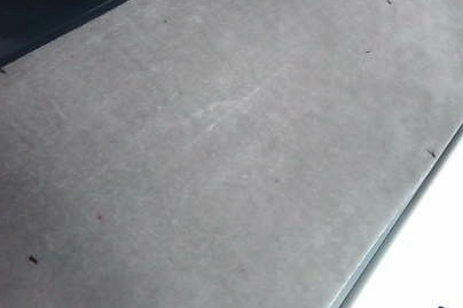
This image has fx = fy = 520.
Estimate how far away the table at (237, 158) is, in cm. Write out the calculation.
Real span ~ 25.5 cm
Endpoints: (65, 35), (365, 250)
Apparent span = sqrt((365 - 65)**2 + (250 - 35)**2) = 369 px
Depth = focal length * real span / apparent span = 520 * 25.5 / 369 = 35.9 cm
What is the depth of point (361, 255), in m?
0.379
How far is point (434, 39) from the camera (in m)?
0.508
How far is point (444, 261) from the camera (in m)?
0.408
